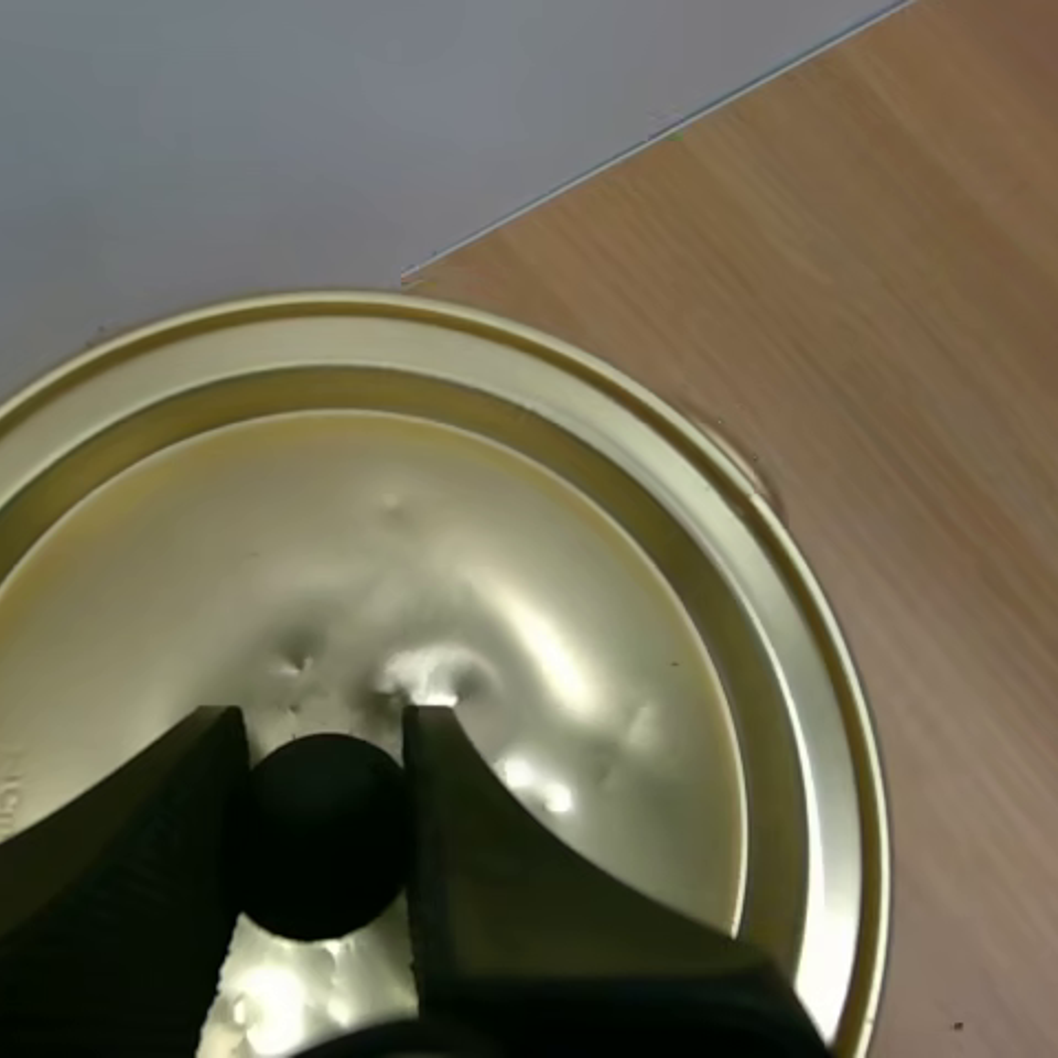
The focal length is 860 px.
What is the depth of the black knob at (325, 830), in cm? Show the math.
Physical span ≈ 2.7 cm
Opposite edges: (314, 940), (335, 734)
Apparent span = √((335 − 314)² + (940 − 734)²) = 207 px
Distance = focal length × physical span / apparent span = 860 × 2.7 / 207 = 11.2 cm
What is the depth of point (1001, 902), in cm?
24.4
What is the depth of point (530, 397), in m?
0.142
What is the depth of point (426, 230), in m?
0.283
